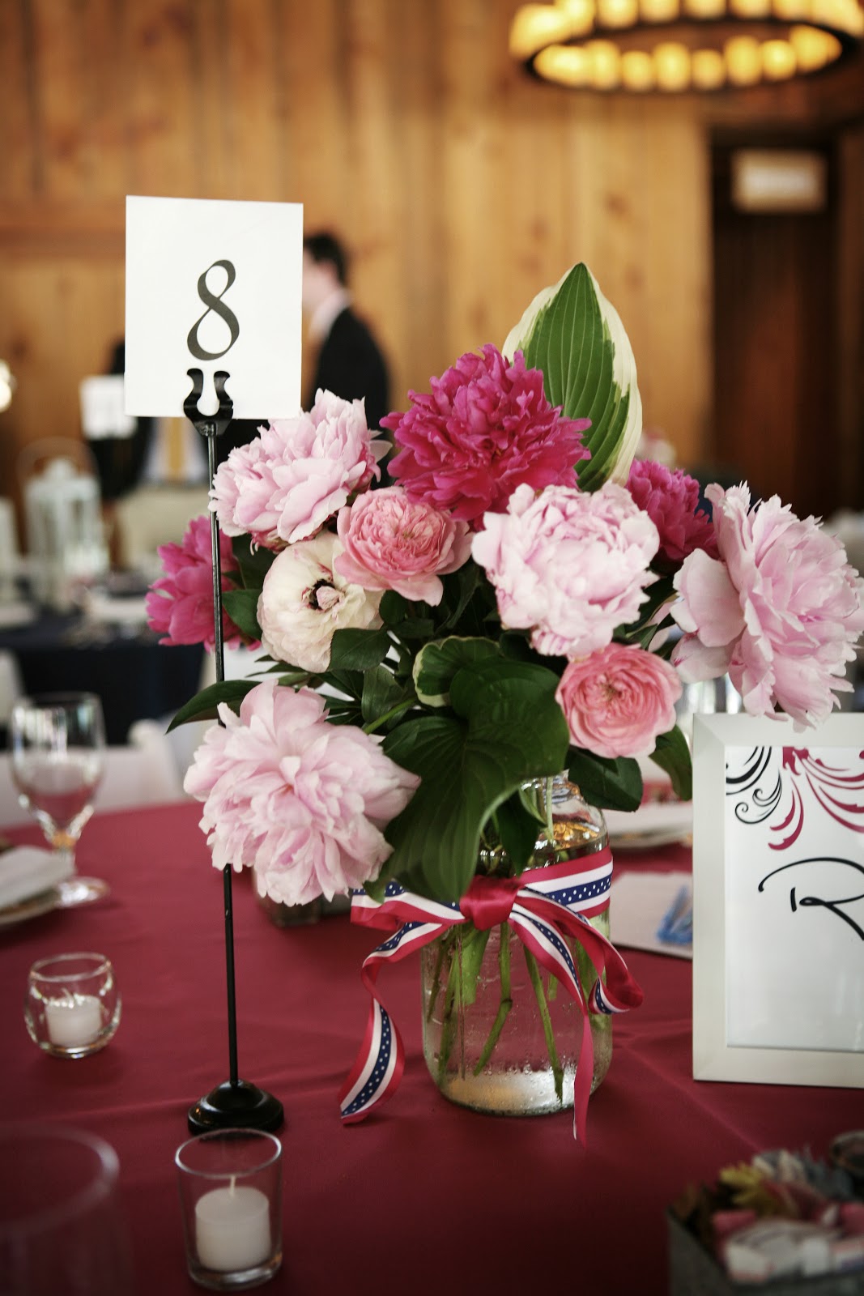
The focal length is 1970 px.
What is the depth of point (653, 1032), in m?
1.107
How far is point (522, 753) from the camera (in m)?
0.882
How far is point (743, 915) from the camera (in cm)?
103.4
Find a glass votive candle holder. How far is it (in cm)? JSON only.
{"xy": [232, 1207], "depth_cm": 88.1}
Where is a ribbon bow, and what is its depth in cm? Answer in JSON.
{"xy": [537, 931], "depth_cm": 96.6}
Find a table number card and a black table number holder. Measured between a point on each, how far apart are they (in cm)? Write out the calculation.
Table number card: pixel (214, 304), depth ≈ 101.3 cm
Black table number holder: pixel (235, 1090), depth ≈ 102.4 cm
Offset in the image plane ≈ 40.6 cm
Depth offset = 102.4 - 101.3 = 1.1 cm
Distance = √(offset in the image plane² + depth offset²) = √(40.6² + 1.1²) = 40.6 cm
